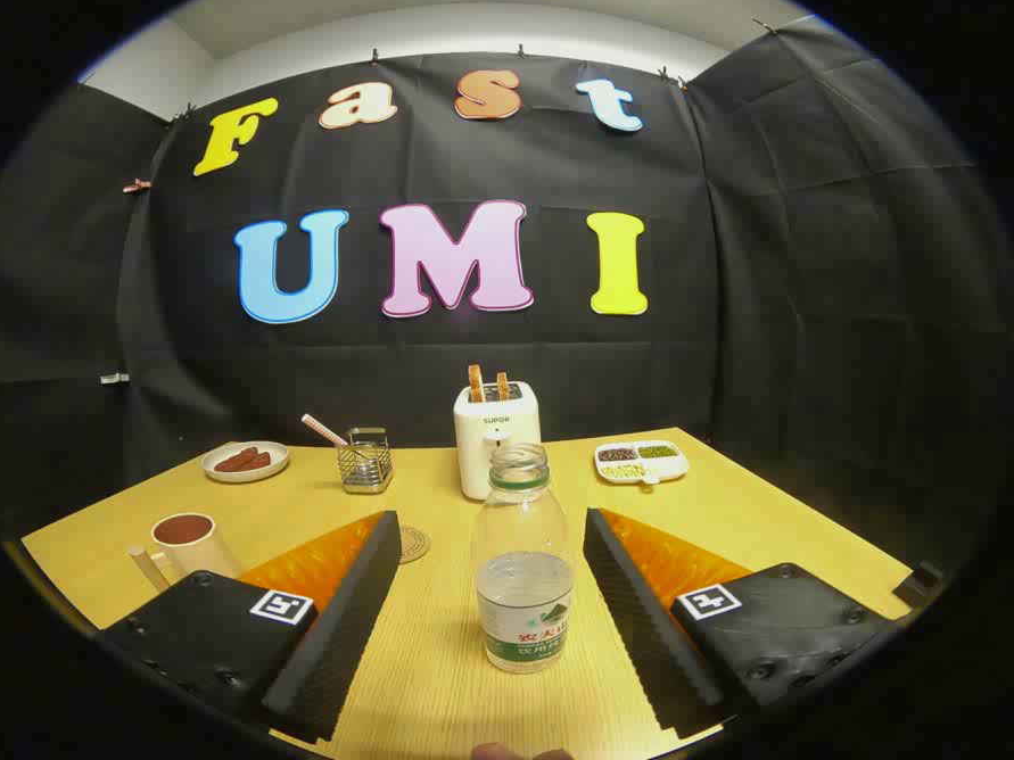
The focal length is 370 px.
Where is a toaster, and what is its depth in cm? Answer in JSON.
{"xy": [494, 422], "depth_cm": 48.9}
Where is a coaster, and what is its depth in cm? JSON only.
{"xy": [413, 539], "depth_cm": 39.6}
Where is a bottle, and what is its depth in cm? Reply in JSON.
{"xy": [519, 530], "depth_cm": 16.5}
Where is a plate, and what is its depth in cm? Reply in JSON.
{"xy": [231, 448], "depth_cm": 63.9}
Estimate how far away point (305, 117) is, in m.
0.733
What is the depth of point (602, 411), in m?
0.863
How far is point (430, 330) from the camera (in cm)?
81.3
